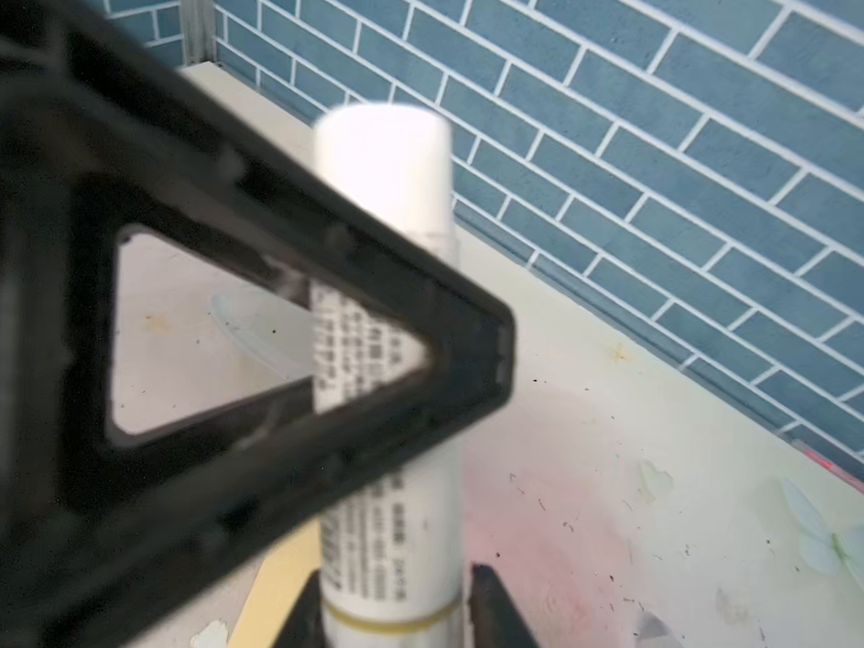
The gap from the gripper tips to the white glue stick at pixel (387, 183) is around 75 mm.
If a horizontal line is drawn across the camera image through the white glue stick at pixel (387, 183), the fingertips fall below it.
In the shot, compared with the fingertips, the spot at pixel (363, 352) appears higher.
